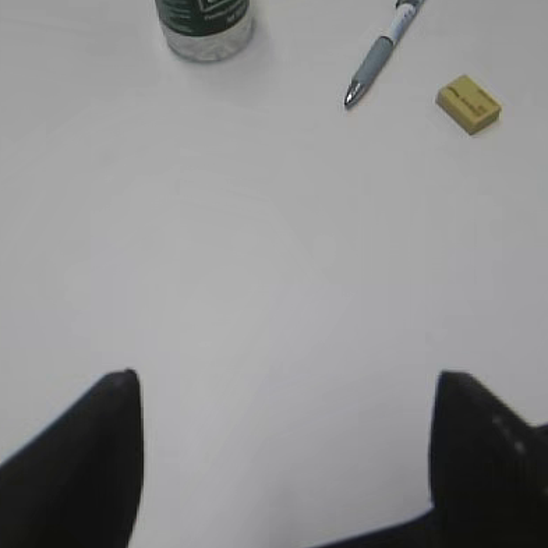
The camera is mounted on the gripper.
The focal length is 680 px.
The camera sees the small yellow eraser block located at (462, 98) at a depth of 40 centimetres.
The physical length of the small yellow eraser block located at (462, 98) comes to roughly 3 centimetres.
